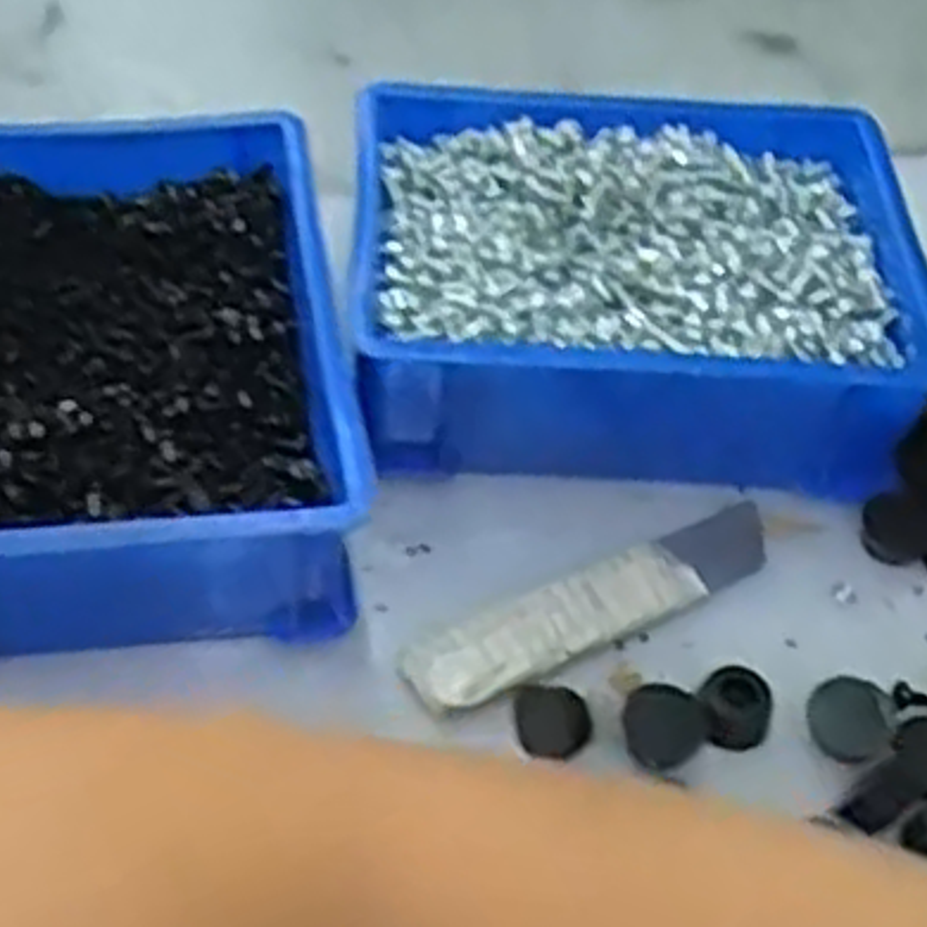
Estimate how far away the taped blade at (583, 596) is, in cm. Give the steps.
Endpoints: (412, 690), (762, 526)
Physical size ≈ 12.2 cm
Size in pixels = √((762 - 412)² + (690 - 526)²) = 387 px
Focal length ≈ 1460 px
Depth = focal length × physical size / size in pixels = 1460 × 12.2 / 387 = 46.0 cm
